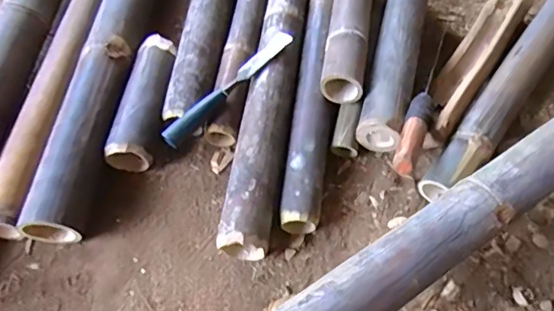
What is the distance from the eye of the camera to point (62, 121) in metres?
0.674

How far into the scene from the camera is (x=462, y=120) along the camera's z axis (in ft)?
2.055

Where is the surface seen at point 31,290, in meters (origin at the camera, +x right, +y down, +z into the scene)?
(-0.297, 0.166, 0.627)

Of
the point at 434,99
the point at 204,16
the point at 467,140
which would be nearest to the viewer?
the point at 467,140

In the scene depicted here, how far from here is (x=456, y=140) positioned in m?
0.603

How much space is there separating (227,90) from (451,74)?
333mm

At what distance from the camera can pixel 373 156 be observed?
66.9cm

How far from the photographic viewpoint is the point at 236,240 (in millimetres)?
568

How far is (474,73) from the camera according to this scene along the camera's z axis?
2.130ft

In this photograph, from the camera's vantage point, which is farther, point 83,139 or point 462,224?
point 83,139

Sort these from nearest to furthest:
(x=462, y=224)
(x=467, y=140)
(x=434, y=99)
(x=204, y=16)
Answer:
(x=462, y=224) < (x=467, y=140) < (x=434, y=99) < (x=204, y=16)

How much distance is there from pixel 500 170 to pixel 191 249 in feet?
1.279

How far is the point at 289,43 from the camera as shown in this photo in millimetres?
698

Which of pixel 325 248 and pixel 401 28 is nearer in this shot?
pixel 325 248

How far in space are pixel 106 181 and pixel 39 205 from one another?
9.1cm

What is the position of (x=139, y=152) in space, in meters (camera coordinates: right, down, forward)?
(-0.177, -0.004, 0.658)

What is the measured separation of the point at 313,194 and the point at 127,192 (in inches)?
10.09

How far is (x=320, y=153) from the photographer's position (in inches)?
25.35

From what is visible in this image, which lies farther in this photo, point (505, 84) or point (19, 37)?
point (19, 37)

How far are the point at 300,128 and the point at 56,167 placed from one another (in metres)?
0.311

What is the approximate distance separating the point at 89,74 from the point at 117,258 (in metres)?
0.263

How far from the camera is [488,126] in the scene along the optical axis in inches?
23.86

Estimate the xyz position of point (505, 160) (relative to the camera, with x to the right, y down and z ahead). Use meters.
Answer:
(0.268, 0.006, 0.535)
